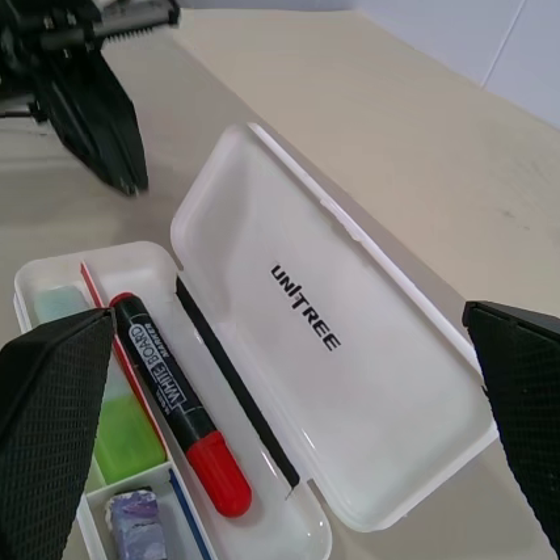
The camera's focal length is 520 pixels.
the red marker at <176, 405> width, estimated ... 16 mm
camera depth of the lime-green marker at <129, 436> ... 206 mm
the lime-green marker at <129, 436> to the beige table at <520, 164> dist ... 463 mm
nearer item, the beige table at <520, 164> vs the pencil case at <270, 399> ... the pencil case
